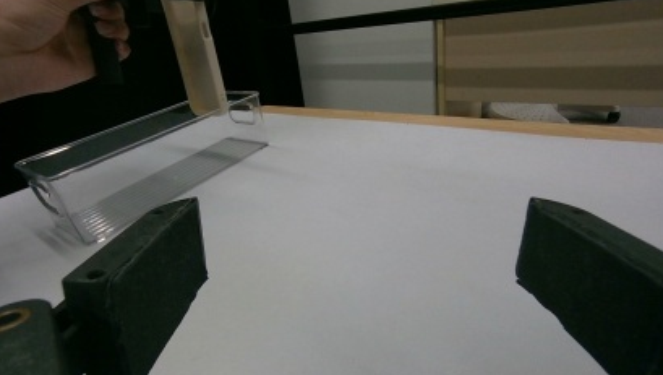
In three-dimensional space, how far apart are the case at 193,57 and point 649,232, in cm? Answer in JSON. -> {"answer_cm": 45.3}
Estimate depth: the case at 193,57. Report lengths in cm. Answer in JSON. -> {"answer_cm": 41.4}
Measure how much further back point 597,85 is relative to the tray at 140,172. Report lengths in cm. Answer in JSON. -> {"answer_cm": 84.3}
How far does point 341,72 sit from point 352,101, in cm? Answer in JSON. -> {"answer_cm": 15.2}
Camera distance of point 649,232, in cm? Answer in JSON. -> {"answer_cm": 23.1}
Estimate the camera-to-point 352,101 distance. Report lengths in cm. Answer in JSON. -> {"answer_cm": 177.9}
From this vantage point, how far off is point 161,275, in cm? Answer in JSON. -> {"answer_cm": 7.4}
